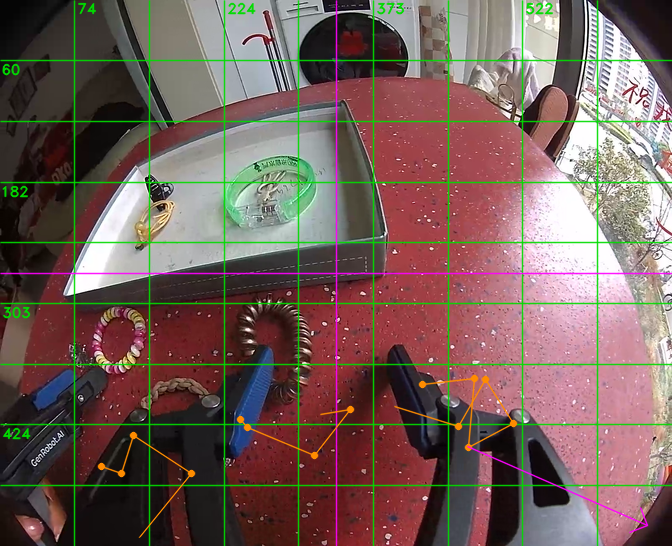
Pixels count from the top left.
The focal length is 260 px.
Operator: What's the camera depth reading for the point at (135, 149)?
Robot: Roughly 411 millimetres.
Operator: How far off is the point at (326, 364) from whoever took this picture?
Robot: Roughly 131 millimetres.
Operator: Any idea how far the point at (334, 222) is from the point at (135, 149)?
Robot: Roughly 580 millimetres.
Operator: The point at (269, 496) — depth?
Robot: Roughly 97 millimetres.
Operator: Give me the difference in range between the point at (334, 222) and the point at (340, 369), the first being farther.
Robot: Roughly 46 millimetres.
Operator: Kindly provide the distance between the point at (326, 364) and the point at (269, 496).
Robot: Roughly 79 millimetres.
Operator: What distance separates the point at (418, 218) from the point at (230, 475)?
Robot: Roughly 202 millimetres.
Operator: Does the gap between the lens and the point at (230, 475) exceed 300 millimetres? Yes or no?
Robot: No.
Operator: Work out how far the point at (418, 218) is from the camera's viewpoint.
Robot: Roughly 173 millimetres.
